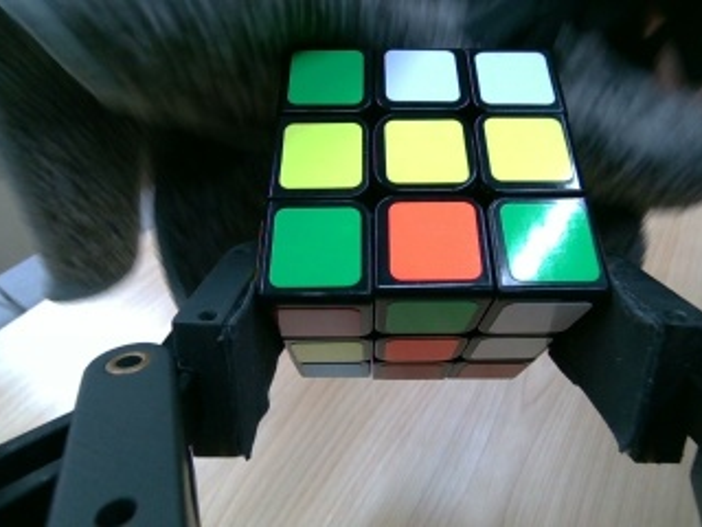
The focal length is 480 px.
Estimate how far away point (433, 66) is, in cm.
9.8
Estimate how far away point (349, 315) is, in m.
0.084
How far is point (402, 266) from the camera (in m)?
0.081
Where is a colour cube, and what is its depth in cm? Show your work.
Position in the image: (431, 268)
Edges: (268, 214), (589, 214)
Apparent size = 589 - 268 = 321 px
Actual size ≈ 5.8 cm
Distance from the camera = focal length · actual size / apparent size = 480 · 5.8 / 321 = 8.7 cm
